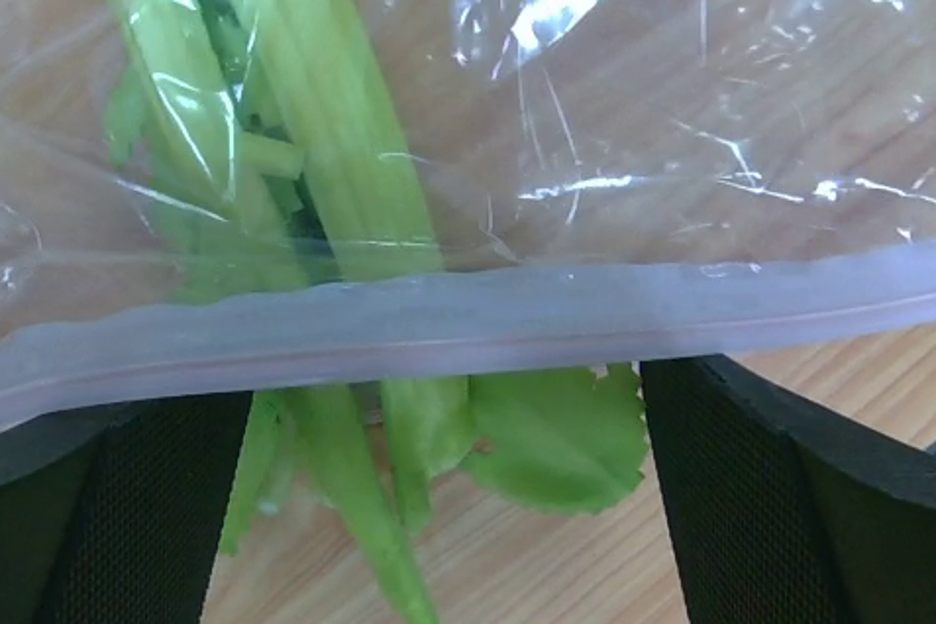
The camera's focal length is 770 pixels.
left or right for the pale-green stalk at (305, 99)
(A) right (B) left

B

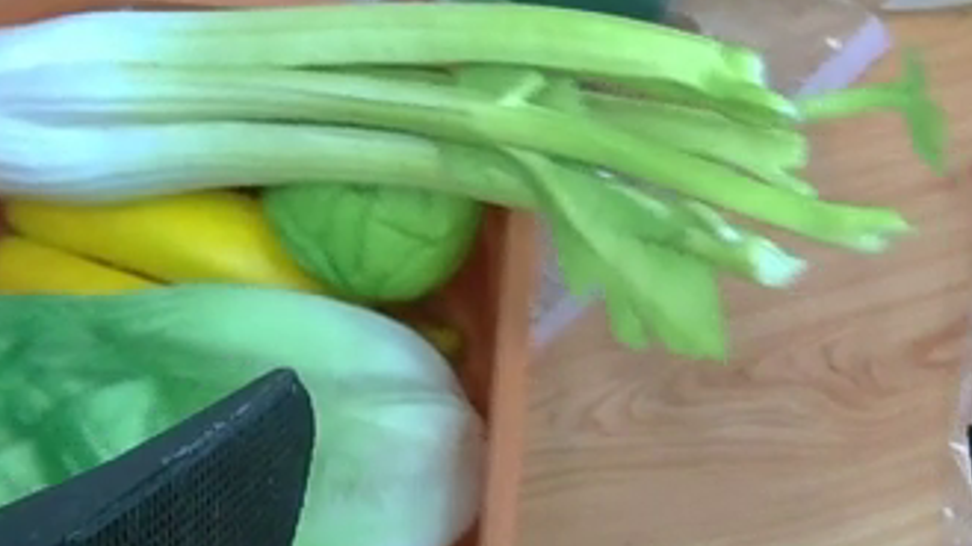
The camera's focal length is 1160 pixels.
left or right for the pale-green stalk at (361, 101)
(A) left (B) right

A

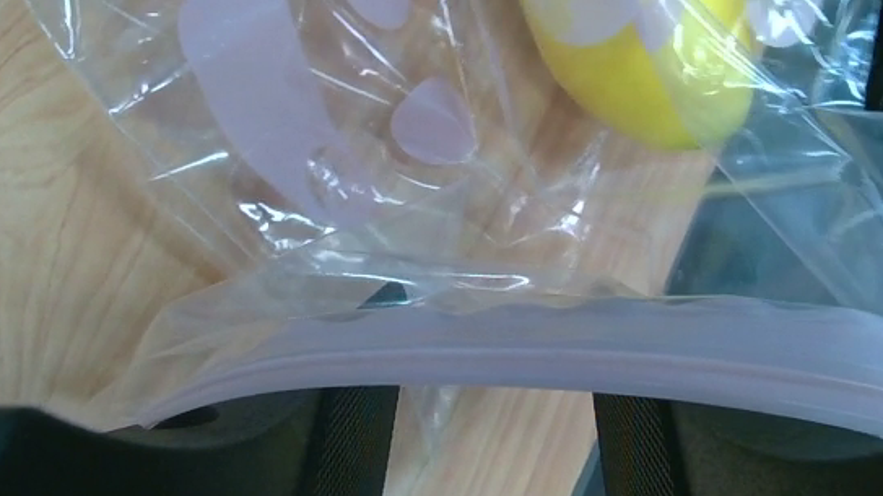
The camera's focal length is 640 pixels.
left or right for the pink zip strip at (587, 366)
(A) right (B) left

A

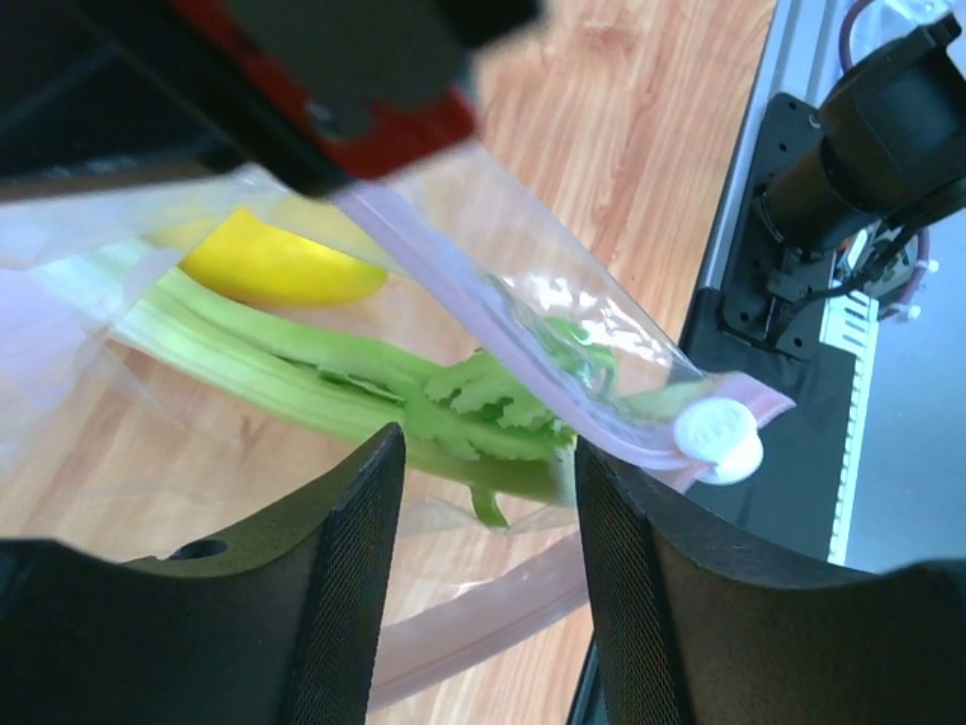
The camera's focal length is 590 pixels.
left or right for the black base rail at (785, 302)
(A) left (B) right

B

